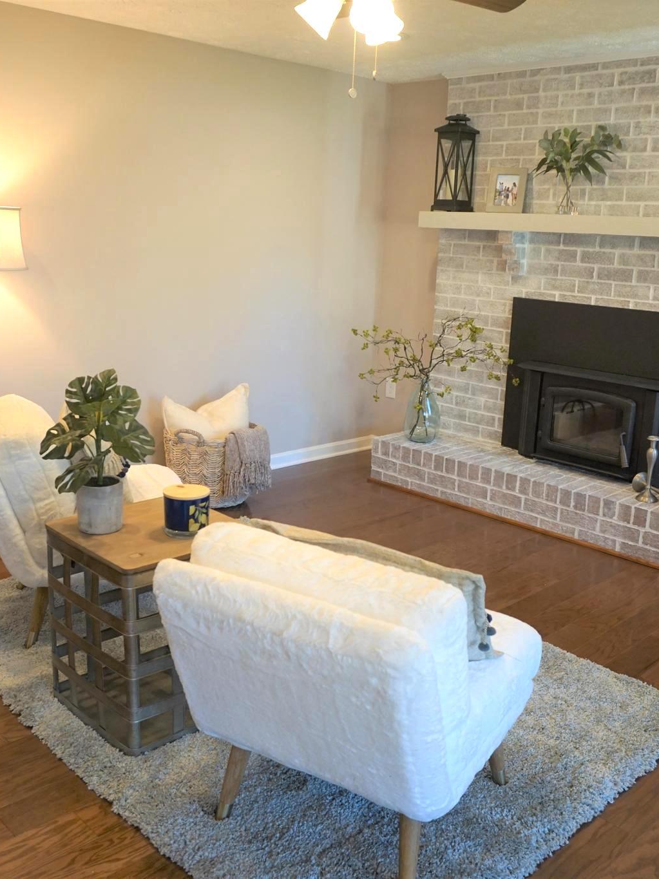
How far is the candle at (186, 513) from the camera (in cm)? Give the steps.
Edges: (185, 483), (185, 537)
True size ≈ 15.9 cm
Size in the image = 537 − 483 = 54 px
Focal length ≈ 880 px
Depth = focal length × true size ÷ size in the image = 880 × 15.9 ÷ 54 = 259.1 cm
